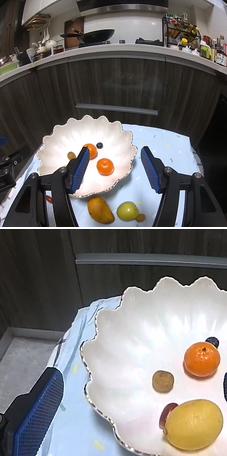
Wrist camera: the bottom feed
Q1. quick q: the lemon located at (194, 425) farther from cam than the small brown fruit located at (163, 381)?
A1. No

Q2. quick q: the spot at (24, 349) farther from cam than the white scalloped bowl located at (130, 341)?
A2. Yes

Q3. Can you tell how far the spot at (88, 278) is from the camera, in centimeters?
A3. Close to 75.4 centimeters.

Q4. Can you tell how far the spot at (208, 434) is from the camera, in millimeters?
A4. Roughly 214 millimeters from the viewpoint.

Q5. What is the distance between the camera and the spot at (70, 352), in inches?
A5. Around 14.0 inches.

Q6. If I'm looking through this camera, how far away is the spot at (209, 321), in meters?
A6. The depth is 0.357 meters.

